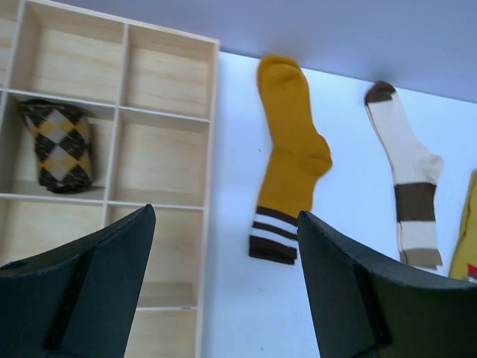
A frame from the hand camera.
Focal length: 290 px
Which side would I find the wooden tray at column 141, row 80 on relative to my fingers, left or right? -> For the wooden tray, it's left.
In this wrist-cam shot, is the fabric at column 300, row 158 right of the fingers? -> yes
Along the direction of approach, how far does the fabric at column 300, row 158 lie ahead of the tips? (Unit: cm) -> Estimated 22.1 centimeters.
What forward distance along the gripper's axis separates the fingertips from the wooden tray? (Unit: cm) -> That'd be 26.7 centimeters.
